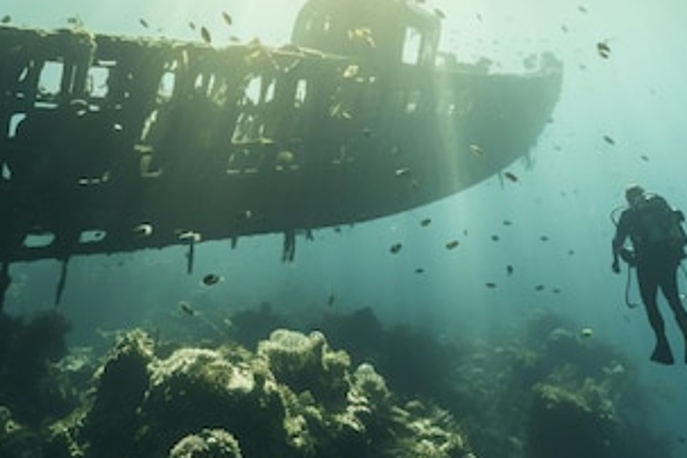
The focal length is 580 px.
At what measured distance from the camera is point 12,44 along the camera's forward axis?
7063mm

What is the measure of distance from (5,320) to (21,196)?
573 cm

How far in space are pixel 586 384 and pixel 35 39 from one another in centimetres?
2481

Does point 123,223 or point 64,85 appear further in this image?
point 123,223

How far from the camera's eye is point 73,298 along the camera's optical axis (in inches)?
1105

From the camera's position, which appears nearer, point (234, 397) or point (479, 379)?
point (234, 397)

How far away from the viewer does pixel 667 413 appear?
50518 millimetres

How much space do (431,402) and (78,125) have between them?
1320cm

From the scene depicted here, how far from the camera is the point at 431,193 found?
19.6 m

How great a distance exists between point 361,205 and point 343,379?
5.39 metres

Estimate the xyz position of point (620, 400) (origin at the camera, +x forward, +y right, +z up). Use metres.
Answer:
(29.83, 11.94, -7.25)

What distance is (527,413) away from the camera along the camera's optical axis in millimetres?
22217

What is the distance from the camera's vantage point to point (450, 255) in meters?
82.5

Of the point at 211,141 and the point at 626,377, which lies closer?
the point at 211,141

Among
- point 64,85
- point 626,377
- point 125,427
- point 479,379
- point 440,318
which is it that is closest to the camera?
point 64,85

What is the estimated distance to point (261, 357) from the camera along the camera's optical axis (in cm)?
1092

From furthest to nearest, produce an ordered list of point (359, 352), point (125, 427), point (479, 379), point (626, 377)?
point (626, 377) > point (479, 379) > point (359, 352) > point (125, 427)

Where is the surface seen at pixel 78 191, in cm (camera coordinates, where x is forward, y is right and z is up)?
(875, -429, 61)

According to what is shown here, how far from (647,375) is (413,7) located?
45.0 m

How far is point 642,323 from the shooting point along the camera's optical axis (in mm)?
70872

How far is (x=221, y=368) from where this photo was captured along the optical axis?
8.84 meters

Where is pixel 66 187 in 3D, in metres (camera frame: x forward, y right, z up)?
(8.57, -4.40, 0.66)

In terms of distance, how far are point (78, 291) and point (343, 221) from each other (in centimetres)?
1965
